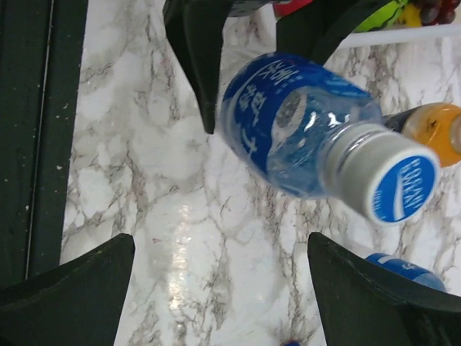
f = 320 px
**Is the blue-labelled bottle at pixel x=309, y=131 to your left, gripper-wise?**
No

**The white cap at pixel x=383, y=173 is on the left or the right of the end effector?**
Right

